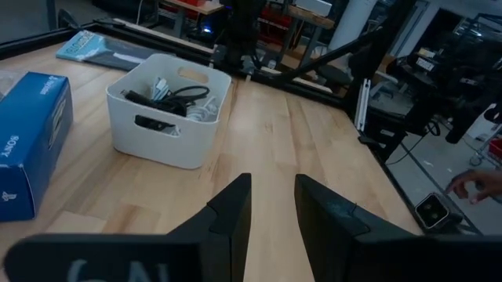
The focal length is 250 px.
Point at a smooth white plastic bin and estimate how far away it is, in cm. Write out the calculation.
Pixel: (180, 151)
Edge pixels: (106, 92), (217, 125)
Span in the image = √((217 − 106)² + (125 − 92)²) = 116 px
True span ≈ 13.5 cm
Depth = focal length × true span ÷ span in the image = 250 × 13.5 ÷ 116 = 29.1 cm
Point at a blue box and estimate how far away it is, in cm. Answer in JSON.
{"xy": [35, 105], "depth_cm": 25.1}
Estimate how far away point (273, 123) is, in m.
0.530
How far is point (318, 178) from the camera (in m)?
0.417
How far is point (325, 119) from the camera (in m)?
0.643
